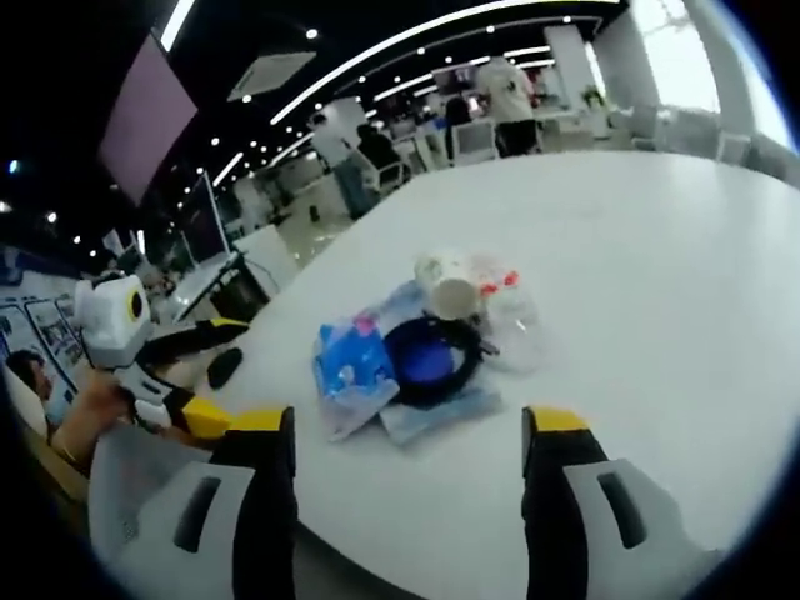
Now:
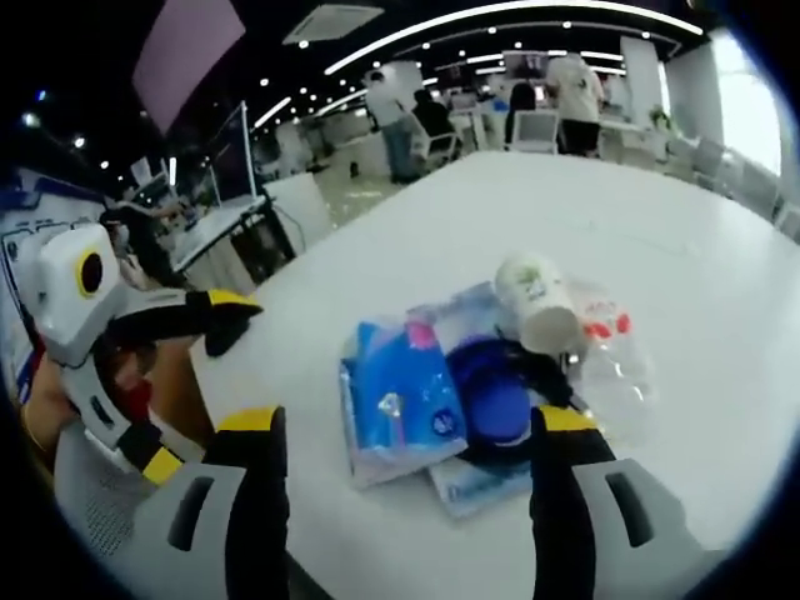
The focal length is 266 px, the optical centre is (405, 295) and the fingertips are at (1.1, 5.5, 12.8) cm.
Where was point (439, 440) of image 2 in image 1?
[377, 386]
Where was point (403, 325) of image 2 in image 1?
[352, 322]
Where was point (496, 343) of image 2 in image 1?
[422, 320]
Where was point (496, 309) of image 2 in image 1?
[422, 298]
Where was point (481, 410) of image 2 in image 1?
[410, 365]
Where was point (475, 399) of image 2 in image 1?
[406, 359]
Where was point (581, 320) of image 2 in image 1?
[478, 286]
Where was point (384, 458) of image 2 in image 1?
[342, 403]
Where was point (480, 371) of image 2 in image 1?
[409, 340]
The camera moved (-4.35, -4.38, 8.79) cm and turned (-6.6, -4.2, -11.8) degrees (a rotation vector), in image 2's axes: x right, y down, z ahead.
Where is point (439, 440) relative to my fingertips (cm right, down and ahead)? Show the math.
Same point in image 1: (377, 386)
Lens distortion: too large to triangulate
Depth by eye ≈ 15.3 cm
Right of the camera ≈ 2.2 cm
Down from the camera ≈ 9.4 cm
From the fingertips = (right, down, depth) - fingertips = (2.2, 9.4, 15.3) - (1.1, 5.5, 12.8) = (1.1, 3.9, 2.5) cm
If I closed now, would that point be between the fingertips? no
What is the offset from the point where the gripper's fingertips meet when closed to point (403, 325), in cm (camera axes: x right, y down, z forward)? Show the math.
Same point in image 1: (352, 322)
Lens distortion: small
Corrected for the turn = (352, 322) rotated by (6.6, 4.2, 11.8) degrees = (371, 282)
Shift in y = 282 - 325 = -43 px
Pixels from centre = 282 - 295 = -13 px
Depth = (focal length · move down - pixels from centre · move ahead) / shift = (266 · (-4.38) - (-13) · 8.79) / (-43) = (-1165.08 - (-114.27)) / (-43) = -1050.81 / (-43) = 24.4 cm
Right of the camera = (x - centre x) · depth / focal length = (403 - 405) · 24.4 / 266 = -0.2 cm
Down from the camera = (y - centre y) · depth / focal length = (325 - 295) · 24.4 / 266 = 2.8 cm
From the fingertips = (right, down, depth) - fingertips = (-0.2, 2.8, 24.4) - (1.1, 5.5, 12.8) = (-1.3, -2.7, 11.6) cm
If I closed now, would that point be between the fingertips? no
